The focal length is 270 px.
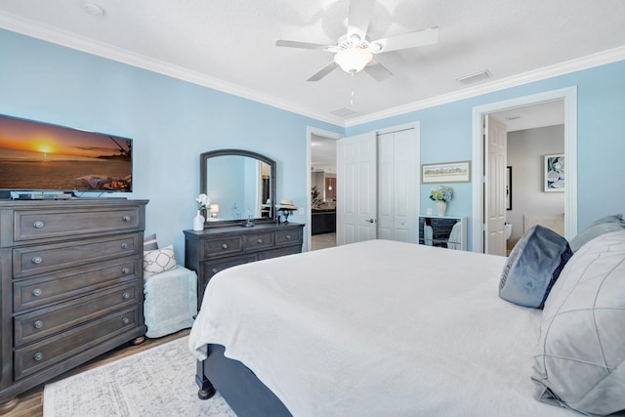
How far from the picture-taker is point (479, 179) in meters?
3.41

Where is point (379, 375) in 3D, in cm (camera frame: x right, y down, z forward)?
(19, 48, 78)

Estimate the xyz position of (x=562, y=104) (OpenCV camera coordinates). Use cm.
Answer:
(335, -140, 367)

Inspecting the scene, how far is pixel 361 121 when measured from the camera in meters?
4.66

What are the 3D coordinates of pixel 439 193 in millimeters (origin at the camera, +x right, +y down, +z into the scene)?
(1697, -195, 3631)

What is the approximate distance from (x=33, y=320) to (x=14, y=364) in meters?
0.24

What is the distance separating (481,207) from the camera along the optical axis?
11.2 feet

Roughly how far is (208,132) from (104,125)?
99 centimetres

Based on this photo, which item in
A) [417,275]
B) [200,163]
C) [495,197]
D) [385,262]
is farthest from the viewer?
[495,197]

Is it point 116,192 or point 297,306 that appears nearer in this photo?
point 297,306

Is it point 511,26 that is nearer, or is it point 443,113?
point 511,26

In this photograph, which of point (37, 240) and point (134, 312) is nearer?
point (37, 240)

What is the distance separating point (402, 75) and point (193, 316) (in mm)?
3352

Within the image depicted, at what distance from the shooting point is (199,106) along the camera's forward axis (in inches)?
122

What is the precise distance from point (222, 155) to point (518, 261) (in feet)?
9.91

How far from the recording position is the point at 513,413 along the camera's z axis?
1.97ft

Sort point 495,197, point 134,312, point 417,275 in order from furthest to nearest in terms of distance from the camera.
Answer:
1. point 495,197
2. point 134,312
3. point 417,275

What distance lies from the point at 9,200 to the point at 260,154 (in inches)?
94.9

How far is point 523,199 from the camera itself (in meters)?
5.68

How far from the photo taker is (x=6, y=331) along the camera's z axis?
1604 millimetres

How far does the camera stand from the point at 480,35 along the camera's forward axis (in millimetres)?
2283

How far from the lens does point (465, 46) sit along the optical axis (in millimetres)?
2451

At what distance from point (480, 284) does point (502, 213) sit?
124 inches
